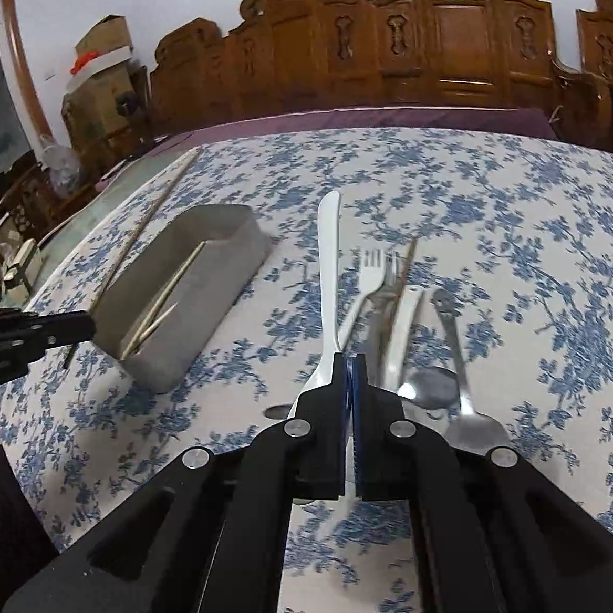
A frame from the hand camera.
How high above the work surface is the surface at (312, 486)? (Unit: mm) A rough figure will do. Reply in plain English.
Its height is 132 mm.
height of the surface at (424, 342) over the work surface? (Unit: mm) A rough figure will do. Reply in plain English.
Its height is 0 mm.
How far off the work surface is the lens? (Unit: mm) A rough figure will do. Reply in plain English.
It's 208 mm up.
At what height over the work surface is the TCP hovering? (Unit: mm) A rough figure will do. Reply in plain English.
The drop is 92 mm.
